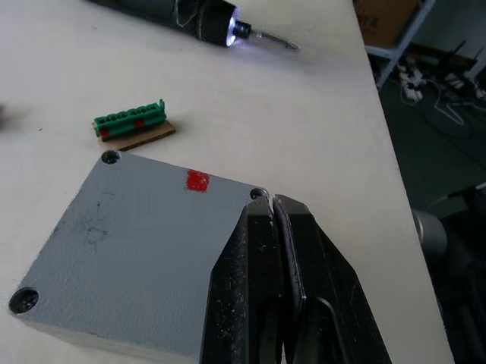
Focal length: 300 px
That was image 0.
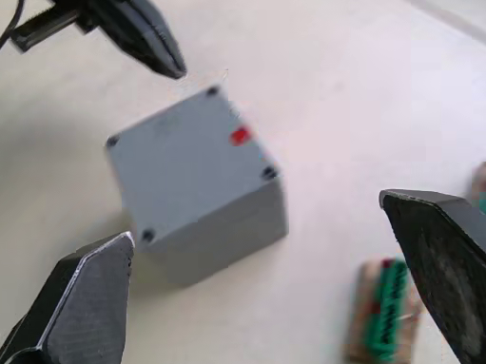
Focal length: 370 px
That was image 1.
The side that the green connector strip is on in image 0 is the left.
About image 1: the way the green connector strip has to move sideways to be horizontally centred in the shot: left.
